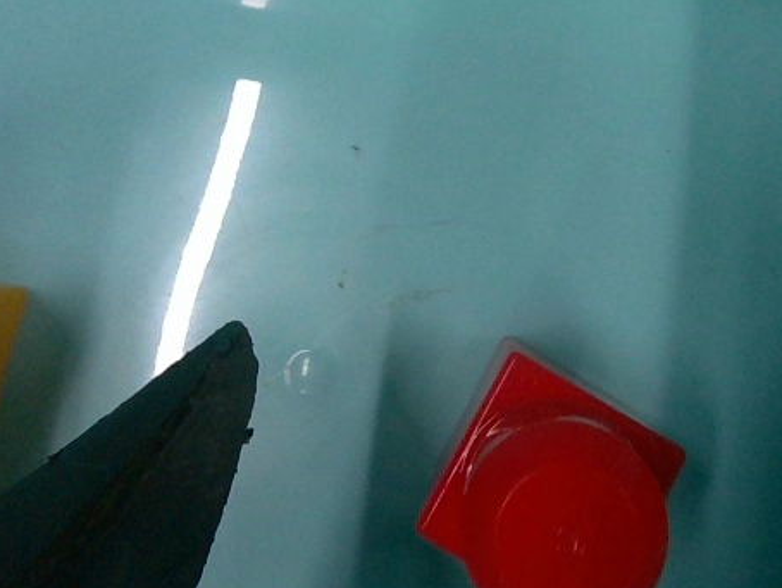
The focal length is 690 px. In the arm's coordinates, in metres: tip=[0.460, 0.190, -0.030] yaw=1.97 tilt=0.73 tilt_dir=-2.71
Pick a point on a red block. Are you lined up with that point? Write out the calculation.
Red block: pixel (552, 497)
Going straight down, the gripper lands at: (529, 350)
Error right in the picture ≈ 0.002 m
Error up in the picture ≈ -0.017 m
Picture right, in the arm's axes = (cos(yaw), sin(yaw)) = (cos(1.97), sin(1.97)) = (-0.389, 0.921)
Picture up, in the arm's axes = (-sin(yaw), cos(yaw)) = (-0.921, -0.389)
Move = error right × picture right + error up × picture up = 0.002 × (-0.389, 0.921) + (-0.017) × (-0.921, -0.389) = (0.015, 0.008) m
Target = tip + move = (0.460, 0.190) + (0.015, 0.008) = (0.475, 0.198) m
Distance to move = √(0.015² + 0.008²) = 0.017 m
Lined up (within 0.02 m)? 0.017 < 0.02, so yes
